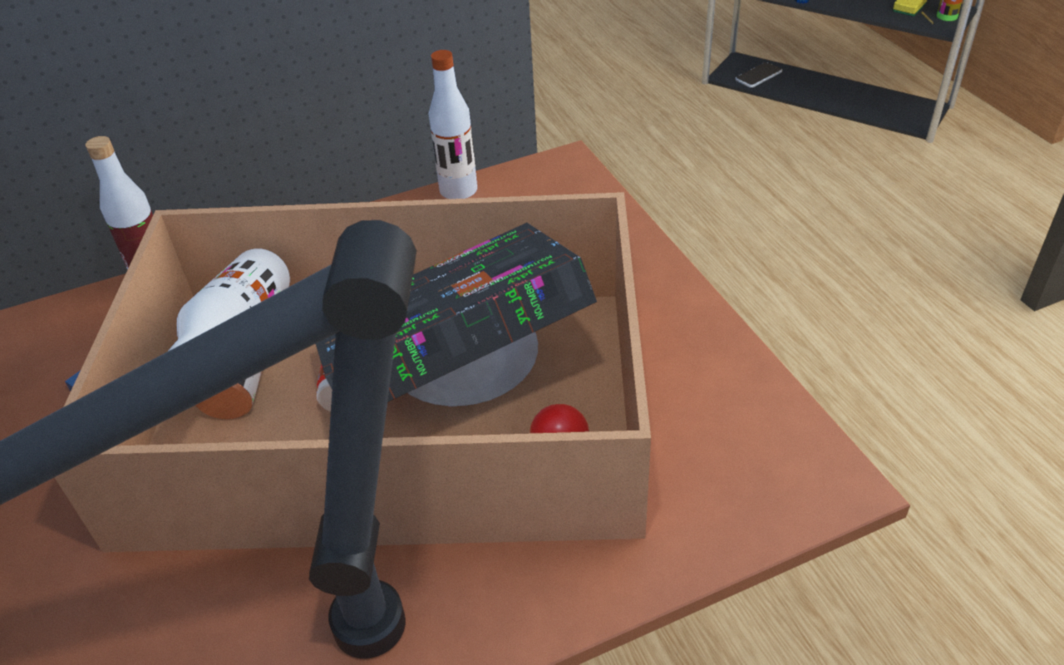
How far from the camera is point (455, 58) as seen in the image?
167.3cm

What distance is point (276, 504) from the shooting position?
1.007m

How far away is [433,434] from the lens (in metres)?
1.165

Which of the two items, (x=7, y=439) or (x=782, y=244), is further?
(x=782, y=244)

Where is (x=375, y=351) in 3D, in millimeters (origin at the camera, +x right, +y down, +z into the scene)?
(-110, 13, 680)

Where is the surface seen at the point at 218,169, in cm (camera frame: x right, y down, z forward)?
(-52.7, -27.3, 162.2)

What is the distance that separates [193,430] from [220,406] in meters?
0.049

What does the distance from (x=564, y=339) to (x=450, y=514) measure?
337 mm

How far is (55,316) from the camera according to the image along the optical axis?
136.0 centimetres

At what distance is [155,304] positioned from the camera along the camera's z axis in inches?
47.45

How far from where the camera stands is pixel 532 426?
1.101 m

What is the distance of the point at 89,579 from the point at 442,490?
406 mm

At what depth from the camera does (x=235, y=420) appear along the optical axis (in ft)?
3.930

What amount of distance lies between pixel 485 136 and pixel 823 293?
0.991 metres

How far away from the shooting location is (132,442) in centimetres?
113.1

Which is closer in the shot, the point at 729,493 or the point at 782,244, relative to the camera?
the point at 729,493

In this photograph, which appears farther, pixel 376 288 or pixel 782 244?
pixel 782 244
